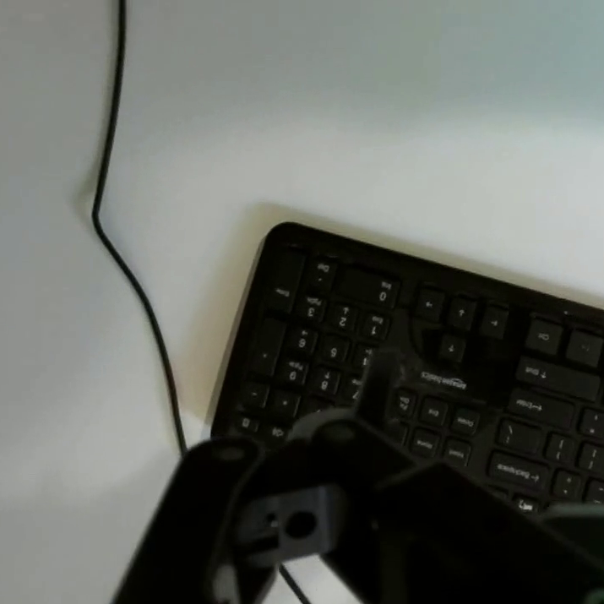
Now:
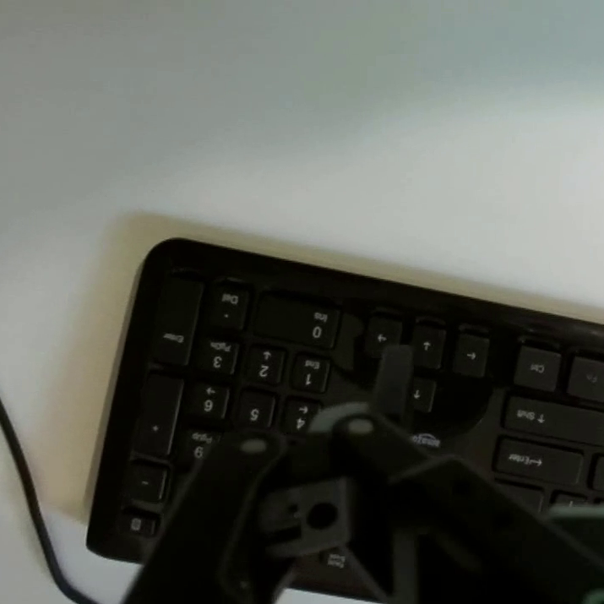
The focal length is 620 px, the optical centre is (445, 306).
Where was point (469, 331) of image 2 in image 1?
[494, 305]
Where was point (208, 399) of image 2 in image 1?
[302, 338]
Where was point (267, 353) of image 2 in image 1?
[346, 309]
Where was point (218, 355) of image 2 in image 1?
[312, 307]
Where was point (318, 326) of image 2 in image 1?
[383, 292]
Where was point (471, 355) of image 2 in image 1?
[494, 322]
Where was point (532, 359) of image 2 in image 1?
[542, 331]
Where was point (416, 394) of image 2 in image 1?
[450, 348]
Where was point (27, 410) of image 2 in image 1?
[176, 337]
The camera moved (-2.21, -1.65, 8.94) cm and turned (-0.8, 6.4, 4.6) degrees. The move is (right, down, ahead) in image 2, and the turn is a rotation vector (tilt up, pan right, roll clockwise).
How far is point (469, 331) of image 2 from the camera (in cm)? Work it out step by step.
Same point in image 1: (494, 305)
Lens distortion: small
Corrected for the turn = (494, 305) rotated by (0.8, -6.4, -4.6) degrees = (424, 295)
Parallax in x = 424 - 469 = -45 px
Pixels from centre = 424 - 445 = -21 px
Depth = (focal length · move right - pixels from centre · move ahead) / parallax = (620 · (-2.21) - (-21) · 8.94) / (-45) = (-1370.2 - (-187.74)) / (-45) = -1182.46 / (-45) = 26.3 cm
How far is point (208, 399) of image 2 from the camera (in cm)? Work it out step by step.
Same point in image 1: (302, 338)
Lens distortion: small
Corrected for the turn = (302, 338) rotated by (0.8, -6.4, -4.6) degrees = (230, 345)
Parallax in y = 345 - 399 = -54 px
Pixels from centre = 345 - 306 = 39 px
Depth = (focal length · move down - pixels from centre · move ahead) / parallax = (620 · (-1.65) - 39 · 8.94) / (-54) = (-1023 - 348.66) / (-54) = -1371.66 / (-54) = 25.4 cm
